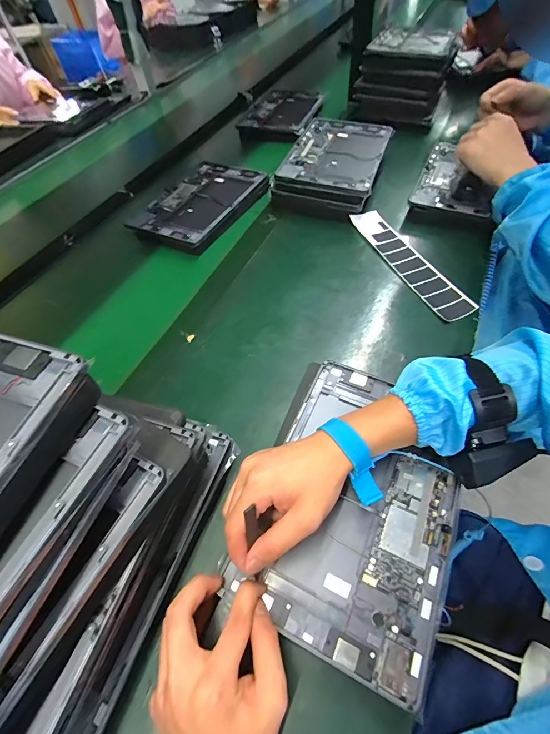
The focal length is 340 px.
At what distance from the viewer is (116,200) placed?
69.4cm

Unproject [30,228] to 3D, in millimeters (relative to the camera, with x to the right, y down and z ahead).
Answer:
(-833, -472, 1160)

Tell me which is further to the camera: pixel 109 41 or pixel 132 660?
pixel 109 41

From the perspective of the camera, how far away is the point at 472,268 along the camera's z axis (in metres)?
0.545

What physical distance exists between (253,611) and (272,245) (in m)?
0.507

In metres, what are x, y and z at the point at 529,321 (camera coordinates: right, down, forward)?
(0.440, -0.078, 0.589)

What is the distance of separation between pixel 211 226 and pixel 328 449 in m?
0.457

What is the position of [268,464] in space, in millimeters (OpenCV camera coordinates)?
(-5, 76, 267)

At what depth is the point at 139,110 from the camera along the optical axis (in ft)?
3.455

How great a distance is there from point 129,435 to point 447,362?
0.267m

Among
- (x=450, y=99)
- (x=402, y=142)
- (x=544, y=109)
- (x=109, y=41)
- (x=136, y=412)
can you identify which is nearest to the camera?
(x=136, y=412)

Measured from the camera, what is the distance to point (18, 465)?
172 millimetres

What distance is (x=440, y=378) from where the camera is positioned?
0.294 meters

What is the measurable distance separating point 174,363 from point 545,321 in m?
0.605

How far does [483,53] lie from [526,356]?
111.2 centimetres

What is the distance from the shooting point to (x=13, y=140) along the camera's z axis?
878 millimetres

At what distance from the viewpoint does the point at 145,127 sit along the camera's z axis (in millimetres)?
1094

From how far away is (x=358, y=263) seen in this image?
1.804ft

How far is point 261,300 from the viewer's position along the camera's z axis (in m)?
0.508

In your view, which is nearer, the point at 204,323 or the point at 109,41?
the point at 204,323

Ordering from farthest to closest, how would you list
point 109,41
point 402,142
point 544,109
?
point 109,41
point 402,142
point 544,109

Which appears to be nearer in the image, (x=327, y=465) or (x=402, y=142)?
(x=327, y=465)

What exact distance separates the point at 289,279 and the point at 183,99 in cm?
165.5
